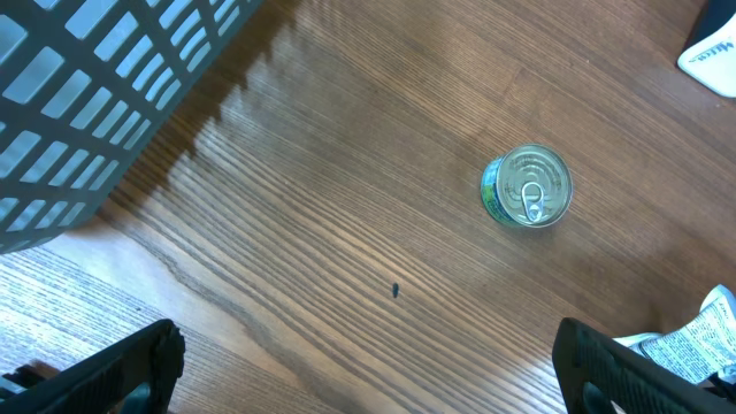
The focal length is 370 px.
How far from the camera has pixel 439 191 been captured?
0.352 meters

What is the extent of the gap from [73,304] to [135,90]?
0.191 metres

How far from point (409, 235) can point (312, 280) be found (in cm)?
9.7

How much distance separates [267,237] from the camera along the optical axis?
32.4 cm

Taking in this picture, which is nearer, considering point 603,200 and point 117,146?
point 117,146

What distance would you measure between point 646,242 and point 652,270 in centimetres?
3.0

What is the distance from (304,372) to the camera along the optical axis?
320mm

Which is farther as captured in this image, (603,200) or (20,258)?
(603,200)

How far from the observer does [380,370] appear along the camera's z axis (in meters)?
0.330

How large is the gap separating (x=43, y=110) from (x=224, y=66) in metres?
0.182

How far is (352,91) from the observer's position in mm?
346

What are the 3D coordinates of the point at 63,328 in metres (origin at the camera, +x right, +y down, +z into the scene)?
(-0.243, 0.096, 0.294)

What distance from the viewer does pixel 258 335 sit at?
1.038ft

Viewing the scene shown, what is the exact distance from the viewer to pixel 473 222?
1.163 ft

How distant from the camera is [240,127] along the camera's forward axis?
0.327 meters

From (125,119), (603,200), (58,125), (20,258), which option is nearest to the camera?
(58,125)

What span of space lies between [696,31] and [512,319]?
14.48 inches

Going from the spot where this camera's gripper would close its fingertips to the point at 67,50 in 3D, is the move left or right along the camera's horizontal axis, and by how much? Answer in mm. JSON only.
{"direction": "left", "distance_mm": 127}

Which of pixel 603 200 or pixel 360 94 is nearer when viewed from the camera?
pixel 360 94

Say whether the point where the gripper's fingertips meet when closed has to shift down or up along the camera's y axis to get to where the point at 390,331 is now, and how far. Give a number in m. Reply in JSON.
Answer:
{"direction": "down", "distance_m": 0.077}

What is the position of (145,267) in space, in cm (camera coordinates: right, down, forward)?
(-18.4, 4.9, 30.6)

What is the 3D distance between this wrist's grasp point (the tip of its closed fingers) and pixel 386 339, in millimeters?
253

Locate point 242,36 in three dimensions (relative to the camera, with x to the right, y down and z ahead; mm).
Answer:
(-114, -155, 333)

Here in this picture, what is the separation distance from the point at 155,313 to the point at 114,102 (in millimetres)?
177

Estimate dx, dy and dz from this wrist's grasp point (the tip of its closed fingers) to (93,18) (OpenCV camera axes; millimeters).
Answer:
(-118, -116, 64)

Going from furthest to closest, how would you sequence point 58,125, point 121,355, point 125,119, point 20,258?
1. point 20,258
2. point 125,119
3. point 58,125
4. point 121,355

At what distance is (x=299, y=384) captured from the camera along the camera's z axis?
0.319 meters
